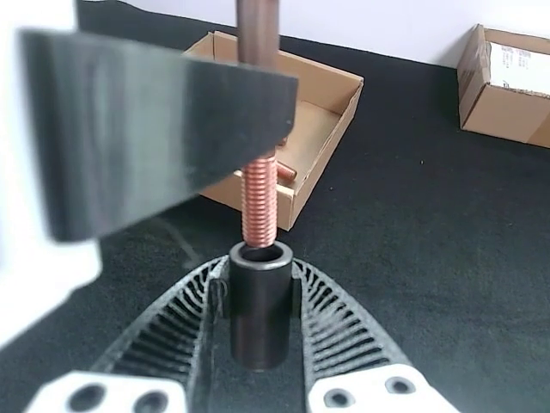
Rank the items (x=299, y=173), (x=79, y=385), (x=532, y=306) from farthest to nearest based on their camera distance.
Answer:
1. (x=299, y=173)
2. (x=532, y=306)
3. (x=79, y=385)

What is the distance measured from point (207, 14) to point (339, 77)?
0.208 meters

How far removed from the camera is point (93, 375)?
0.256 ft

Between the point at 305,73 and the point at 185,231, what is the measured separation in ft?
0.604

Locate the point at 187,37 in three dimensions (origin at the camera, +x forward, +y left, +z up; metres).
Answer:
(0.452, 0.095, 0.188)

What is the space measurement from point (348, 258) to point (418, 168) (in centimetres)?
12.0

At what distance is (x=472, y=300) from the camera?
263 mm

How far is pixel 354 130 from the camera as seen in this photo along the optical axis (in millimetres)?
374

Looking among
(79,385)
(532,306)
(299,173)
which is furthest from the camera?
(299,173)

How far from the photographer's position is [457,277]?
27.4cm

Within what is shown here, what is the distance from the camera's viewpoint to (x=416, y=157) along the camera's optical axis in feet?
1.157

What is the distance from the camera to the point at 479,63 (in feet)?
1.178

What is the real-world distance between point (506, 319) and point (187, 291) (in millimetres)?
235

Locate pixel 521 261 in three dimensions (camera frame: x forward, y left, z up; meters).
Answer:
(0.284, -0.182, -0.045)

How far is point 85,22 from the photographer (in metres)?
0.466

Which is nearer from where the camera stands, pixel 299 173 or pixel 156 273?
pixel 156 273

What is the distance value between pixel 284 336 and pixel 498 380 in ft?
0.580

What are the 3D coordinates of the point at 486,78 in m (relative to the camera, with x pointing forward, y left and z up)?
(0.337, -0.186, 0.104)

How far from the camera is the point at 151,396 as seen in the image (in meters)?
0.074

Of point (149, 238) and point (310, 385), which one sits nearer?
point (310, 385)

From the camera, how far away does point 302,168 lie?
331 millimetres

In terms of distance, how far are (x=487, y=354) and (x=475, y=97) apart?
22.5 centimetres
